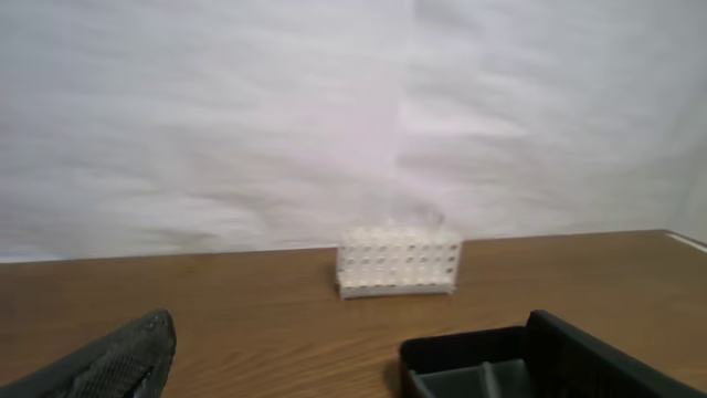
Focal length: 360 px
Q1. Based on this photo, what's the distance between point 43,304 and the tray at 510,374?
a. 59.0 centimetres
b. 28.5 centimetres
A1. a

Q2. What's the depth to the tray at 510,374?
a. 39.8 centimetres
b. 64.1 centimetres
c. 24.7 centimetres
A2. a

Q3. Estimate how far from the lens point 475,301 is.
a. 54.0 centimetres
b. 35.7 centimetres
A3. a

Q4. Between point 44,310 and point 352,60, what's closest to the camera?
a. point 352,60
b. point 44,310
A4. b

